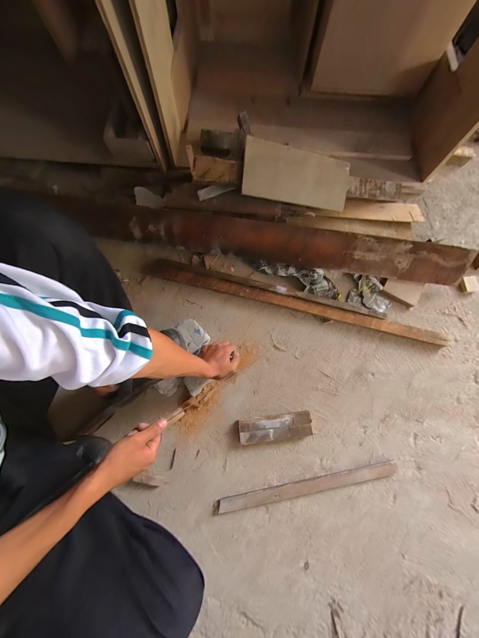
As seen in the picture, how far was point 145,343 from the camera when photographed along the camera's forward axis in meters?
0.288

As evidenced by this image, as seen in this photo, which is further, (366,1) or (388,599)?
(366,1)

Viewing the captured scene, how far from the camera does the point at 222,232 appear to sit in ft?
2.352

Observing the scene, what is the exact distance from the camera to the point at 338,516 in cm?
58.0

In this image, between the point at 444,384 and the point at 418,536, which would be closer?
the point at 418,536

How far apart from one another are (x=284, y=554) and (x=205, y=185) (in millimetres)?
1018

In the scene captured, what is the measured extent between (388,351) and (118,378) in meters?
0.749

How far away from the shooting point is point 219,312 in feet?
2.370

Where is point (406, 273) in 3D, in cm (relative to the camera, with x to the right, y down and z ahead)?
(54.8, -14.9, 72.3)

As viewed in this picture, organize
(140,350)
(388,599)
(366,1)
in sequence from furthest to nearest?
(366,1)
(388,599)
(140,350)

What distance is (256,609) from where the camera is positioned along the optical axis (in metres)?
0.532

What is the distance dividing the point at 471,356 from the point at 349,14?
3.794 ft

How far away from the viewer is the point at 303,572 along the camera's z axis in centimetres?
55.1

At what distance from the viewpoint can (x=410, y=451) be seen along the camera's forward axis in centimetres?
62.7

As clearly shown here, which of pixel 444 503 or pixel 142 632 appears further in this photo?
pixel 444 503

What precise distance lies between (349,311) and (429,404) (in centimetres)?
35.4

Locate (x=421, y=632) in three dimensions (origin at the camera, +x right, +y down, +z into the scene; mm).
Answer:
(432, 743, 523)

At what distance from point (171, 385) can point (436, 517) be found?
0.788 metres

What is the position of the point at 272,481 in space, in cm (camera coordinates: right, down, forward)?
(9.0, 44.4, 60.1)

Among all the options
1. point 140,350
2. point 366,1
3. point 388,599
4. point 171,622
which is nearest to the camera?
point 140,350

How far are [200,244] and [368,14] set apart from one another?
0.905 metres

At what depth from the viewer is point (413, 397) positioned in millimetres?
659

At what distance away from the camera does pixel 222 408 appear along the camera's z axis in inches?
25.60
